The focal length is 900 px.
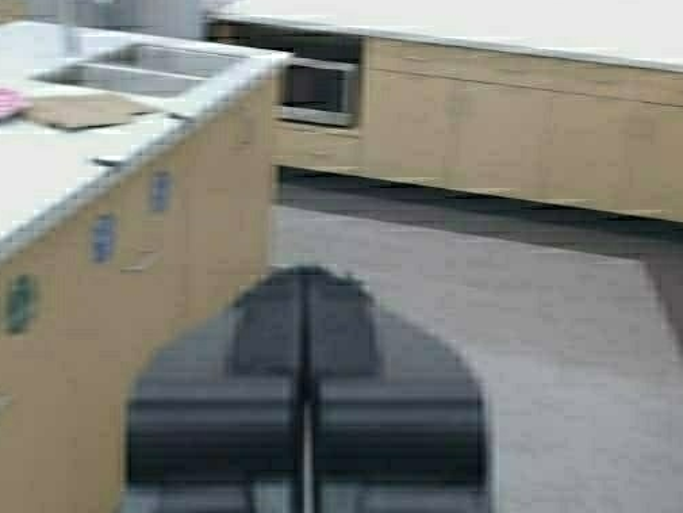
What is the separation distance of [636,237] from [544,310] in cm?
98.1

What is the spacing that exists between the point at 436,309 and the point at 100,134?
5.407ft

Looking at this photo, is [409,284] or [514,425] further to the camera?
[409,284]

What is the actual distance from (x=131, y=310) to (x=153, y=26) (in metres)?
2.43

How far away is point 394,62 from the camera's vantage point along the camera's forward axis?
391.9 cm

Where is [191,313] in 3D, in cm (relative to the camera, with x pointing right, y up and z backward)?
(-36.3, -13.8, -215.5)

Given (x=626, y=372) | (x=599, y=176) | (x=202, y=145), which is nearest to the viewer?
(x=202, y=145)

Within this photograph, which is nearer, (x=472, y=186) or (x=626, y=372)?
(x=626, y=372)

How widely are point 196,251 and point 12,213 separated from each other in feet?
2.94

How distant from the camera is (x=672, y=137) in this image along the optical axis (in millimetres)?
3742

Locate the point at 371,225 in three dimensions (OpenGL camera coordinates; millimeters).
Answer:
(125, 131, -3776)

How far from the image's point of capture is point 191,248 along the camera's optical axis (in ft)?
6.80

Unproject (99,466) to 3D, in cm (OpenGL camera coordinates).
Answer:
(-46.3, -40.2, -169.7)

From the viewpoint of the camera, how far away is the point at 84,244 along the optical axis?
4.817 ft

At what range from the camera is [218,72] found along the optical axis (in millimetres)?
2555

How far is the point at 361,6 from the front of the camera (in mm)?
4221

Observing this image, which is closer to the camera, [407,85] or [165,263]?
[165,263]

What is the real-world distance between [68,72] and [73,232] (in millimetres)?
924

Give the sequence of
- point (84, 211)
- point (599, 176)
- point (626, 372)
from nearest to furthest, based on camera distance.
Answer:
point (84, 211), point (626, 372), point (599, 176)

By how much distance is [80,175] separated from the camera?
142.0 cm

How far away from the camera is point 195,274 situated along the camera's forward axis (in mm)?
2144

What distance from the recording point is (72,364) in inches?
58.81

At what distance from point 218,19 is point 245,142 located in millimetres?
1820
